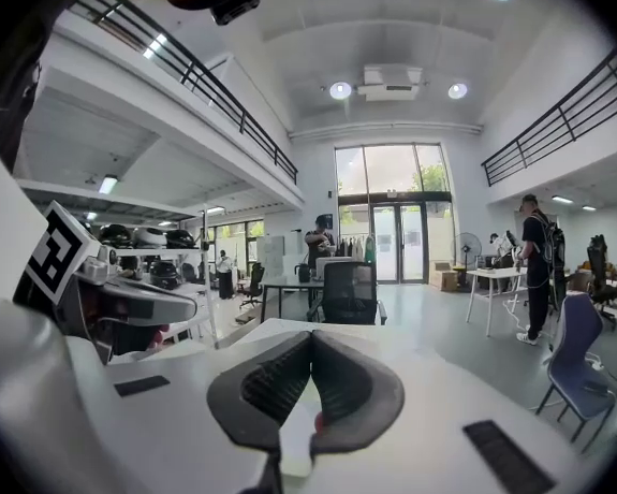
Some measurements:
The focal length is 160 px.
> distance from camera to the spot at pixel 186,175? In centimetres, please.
Around 273.0cm.
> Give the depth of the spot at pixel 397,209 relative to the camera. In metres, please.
Around 4.612m.
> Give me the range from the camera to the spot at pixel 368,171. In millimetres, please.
Around 4802mm.
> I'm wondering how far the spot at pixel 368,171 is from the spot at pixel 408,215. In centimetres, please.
Around 187.6cm.
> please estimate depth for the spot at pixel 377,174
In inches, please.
Around 186.0in.
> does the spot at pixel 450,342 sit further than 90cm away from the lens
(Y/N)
Y.
